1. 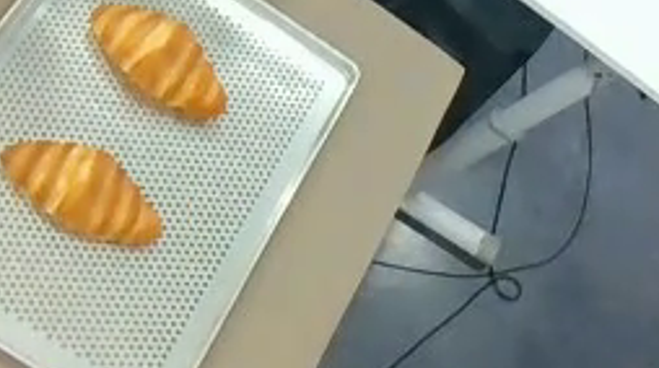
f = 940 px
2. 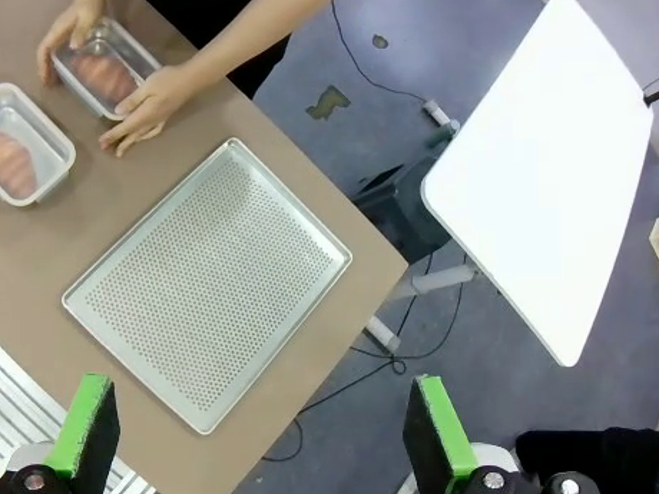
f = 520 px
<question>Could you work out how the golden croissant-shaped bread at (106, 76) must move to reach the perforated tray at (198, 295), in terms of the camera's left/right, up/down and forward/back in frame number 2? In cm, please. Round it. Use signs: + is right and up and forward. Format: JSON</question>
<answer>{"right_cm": 15, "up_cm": -36, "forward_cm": 2}</answer>
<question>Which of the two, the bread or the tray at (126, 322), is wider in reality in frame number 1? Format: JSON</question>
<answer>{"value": "tray"}</answer>
